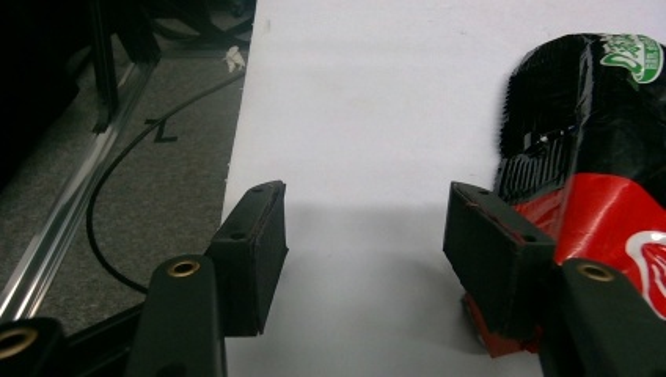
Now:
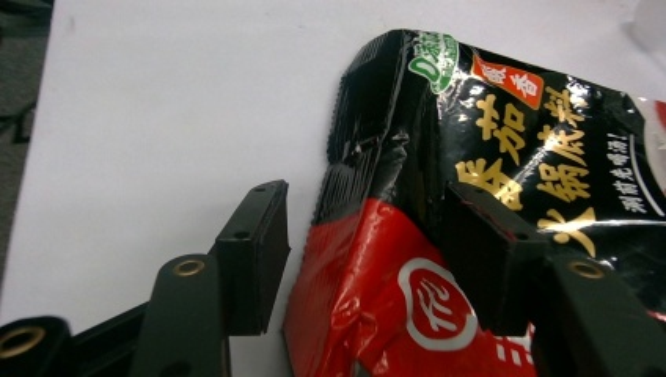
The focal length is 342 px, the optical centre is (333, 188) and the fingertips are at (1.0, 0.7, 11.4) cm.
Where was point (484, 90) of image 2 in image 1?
out of view
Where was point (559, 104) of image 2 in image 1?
out of view
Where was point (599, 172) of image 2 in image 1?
out of view
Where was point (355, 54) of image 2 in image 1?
[522, 58]
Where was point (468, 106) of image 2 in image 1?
out of view
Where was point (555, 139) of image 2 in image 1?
out of view
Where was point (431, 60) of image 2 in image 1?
[629, 55]
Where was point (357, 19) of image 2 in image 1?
[519, 29]
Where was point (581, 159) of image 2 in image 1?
out of view
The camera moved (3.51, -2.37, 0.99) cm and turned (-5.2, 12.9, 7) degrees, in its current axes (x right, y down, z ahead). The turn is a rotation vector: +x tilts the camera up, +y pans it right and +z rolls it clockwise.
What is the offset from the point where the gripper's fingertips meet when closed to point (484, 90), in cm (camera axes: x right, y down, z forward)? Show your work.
In image 1: out of view, so can't triangulate
Depth ≈ 13.0 cm
Right of the camera = (x − centre x) × depth / focal length = (484 − 333) × 13.0 / 342 = 5.7 cm
Down from the camera = (y − centre y) × depth / focal length = (90 − 188) × 13.0 / 342 = -3.7 cm
Offset = (right, down, depth) − fingertips = (5.7, -3.7, 13.0) − (1.0, 0.7, 11.4) = (4.7, -4.4, 1.6) cm
Is that point where the fingertips would close? no
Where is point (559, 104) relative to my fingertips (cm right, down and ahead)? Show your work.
In image 1: out of view, so can't triangulate
Depth ≈ 13.6 cm
Right of the camera = (x − centre x) × depth / focal length = (559 − 333) × 13.6 / 342 = 9.0 cm
Down from the camera = (y − centre y) × depth / focal length = (104 − 188) × 13.6 / 342 = -3.3 cm
Offset = (right, down, depth) − fingertips = (9.0, -3.3, 13.6) − (1.0, 0.7, 11.4) = (8.0, -4.0, 2.2) cm
Is that point where the fingertips would close? no
